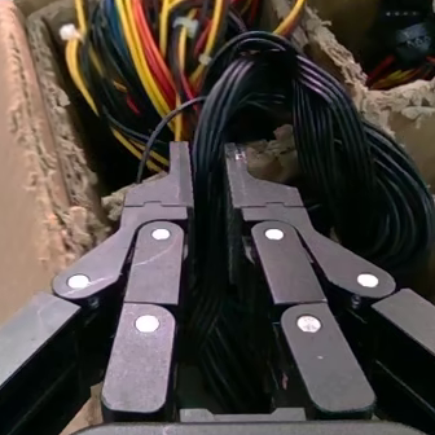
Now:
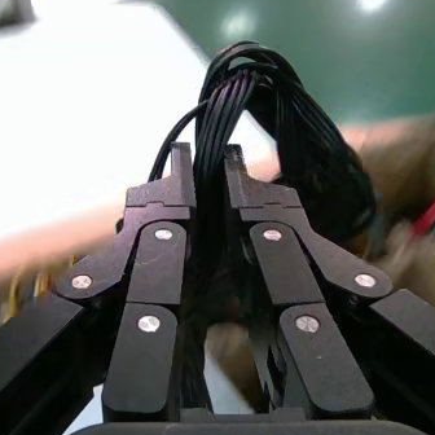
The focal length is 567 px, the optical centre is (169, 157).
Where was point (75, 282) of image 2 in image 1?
on the gripper
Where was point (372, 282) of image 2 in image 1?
on the gripper
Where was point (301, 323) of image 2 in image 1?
on the gripper
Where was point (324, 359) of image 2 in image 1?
on the gripper
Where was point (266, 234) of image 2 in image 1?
on the gripper
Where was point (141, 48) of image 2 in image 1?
out of view
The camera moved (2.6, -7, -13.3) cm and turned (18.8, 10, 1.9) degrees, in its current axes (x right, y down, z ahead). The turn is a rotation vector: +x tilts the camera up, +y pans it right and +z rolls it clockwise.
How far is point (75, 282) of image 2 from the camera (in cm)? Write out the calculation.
In image 1: it moves with the camera, so can't triangulate
Estimated depth ≈ 10.2 cm
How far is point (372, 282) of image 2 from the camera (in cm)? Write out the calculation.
In image 1: it moves with the camera, so can't triangulate
Estimated depth ≈ 10.0 cm
